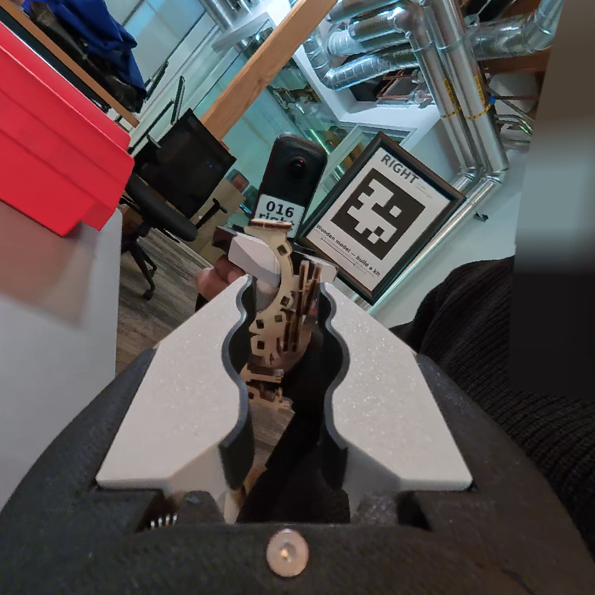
pixel [478, 98] camera depth: 8.2 feet
estimated depth of pixel [466, 96]: 8.2 feet
pixel [356, 417]/pixel [463, 12] farther from lens: pixel [463, 12]
further back: pixel [357, 160] or pixel [152, 111]: pixel [152, 111]
range to pixel [150, 111]: 16.0 feet
